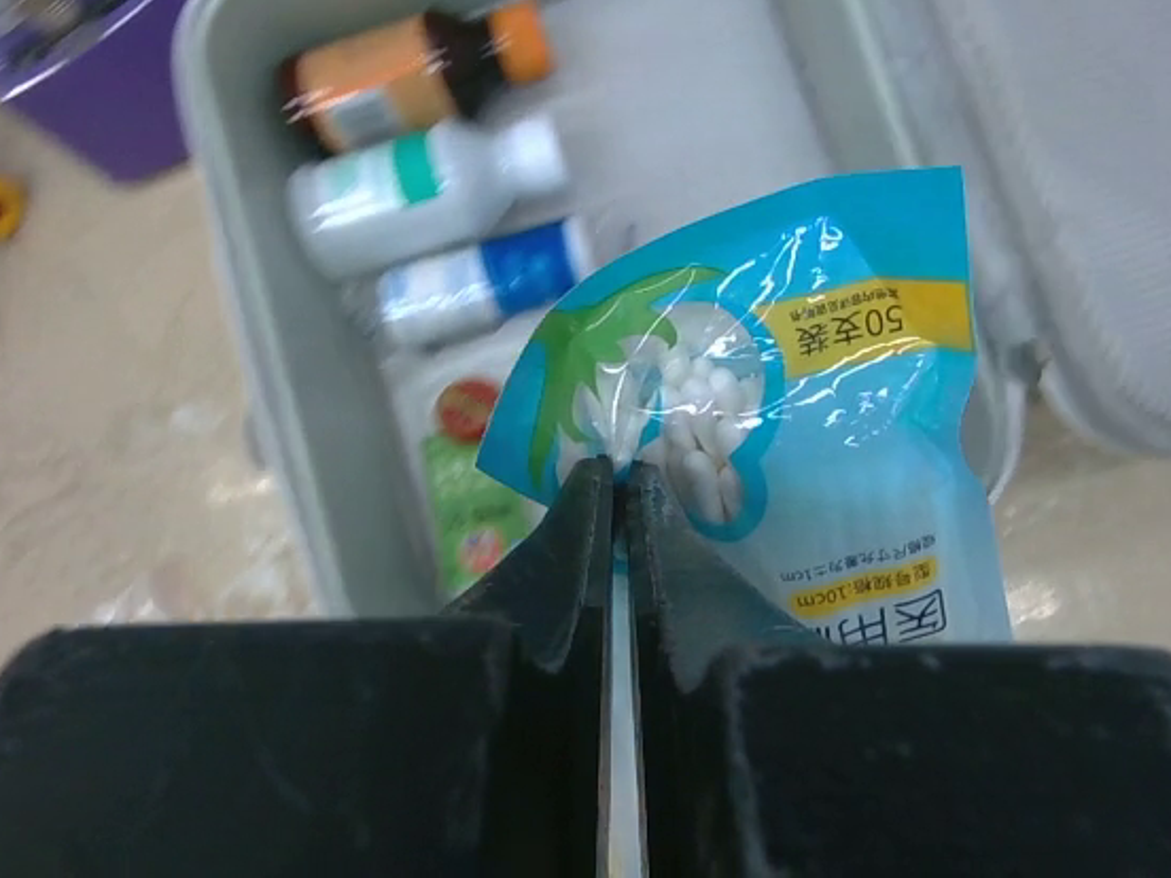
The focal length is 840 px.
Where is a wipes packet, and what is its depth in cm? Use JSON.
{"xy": [775, 353], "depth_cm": 14.1}
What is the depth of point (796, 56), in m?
0.330
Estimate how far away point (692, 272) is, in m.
0.145
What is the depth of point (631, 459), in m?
0.141
